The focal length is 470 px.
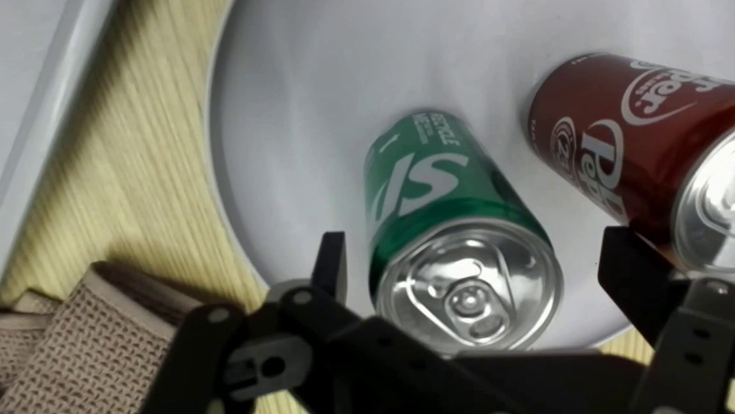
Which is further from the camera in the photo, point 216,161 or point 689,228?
point 216,161

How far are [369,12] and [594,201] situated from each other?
118mm

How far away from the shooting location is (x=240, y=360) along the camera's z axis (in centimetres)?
10.1

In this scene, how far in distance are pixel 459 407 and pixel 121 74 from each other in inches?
8.03

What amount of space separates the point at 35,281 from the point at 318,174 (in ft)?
0.53

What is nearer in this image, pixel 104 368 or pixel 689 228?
pixel 689 228

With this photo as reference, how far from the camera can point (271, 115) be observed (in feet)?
0.70

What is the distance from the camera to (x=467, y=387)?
0.250 feet

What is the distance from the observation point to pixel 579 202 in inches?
9.48

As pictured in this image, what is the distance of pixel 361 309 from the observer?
0.26m

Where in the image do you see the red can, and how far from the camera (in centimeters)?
(660, 142), 13.3 centimeters

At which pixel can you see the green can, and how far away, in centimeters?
(449, 189), 13.7 centimeters

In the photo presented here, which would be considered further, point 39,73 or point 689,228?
point 39,73

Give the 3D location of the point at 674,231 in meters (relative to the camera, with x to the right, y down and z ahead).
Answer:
(0.086, 0.007, 0.129)

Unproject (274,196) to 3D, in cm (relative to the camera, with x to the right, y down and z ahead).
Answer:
(-4.5, -0.5, 22.9)

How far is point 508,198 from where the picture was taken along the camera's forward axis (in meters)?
0.14

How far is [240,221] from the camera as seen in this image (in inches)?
8.97

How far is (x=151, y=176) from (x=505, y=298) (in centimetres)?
17.6

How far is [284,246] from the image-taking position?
239mm
